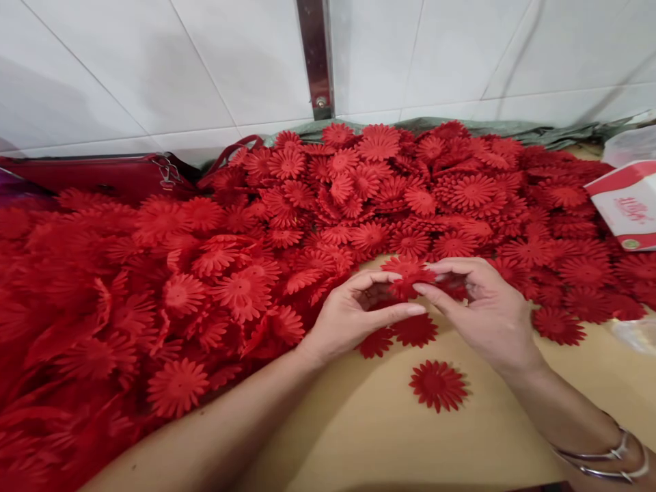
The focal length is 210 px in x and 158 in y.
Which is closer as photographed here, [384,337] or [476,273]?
[476,273]

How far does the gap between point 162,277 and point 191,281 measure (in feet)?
0.16

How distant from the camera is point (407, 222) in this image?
295 mm

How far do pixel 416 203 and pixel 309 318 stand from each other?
24.1 cm

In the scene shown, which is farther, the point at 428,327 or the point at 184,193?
the point at 184,193

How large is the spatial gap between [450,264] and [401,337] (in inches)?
5.48

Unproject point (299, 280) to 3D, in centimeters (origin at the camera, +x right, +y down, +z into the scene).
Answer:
(-3.3, 5.5, 25.8)

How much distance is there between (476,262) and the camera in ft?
0.67

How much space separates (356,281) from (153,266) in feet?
0.80

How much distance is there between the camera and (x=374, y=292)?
26.4 centimetres

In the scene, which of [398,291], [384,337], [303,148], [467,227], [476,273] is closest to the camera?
[476,273]

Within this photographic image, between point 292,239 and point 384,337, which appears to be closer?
point 384,337

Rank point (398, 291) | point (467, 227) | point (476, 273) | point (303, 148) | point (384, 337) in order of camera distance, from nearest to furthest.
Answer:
point (476, 273) → point (398, 291) → point (384, 337) → point (467, 227) → point (303, 148)

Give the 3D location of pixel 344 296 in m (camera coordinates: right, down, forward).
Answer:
(0.019, 0.071, 0.227)

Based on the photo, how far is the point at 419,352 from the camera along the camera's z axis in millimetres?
247

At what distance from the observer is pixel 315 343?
21.5cm

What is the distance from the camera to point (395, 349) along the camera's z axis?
25.2cm

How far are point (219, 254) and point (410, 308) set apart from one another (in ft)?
0.76

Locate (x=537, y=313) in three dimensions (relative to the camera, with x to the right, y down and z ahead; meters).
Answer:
(0.270, 0.114, 0.257)

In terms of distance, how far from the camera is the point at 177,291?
0.24 m

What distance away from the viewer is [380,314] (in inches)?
7.91

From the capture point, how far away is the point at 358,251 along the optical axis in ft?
1.02

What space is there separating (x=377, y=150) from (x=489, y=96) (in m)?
0.29
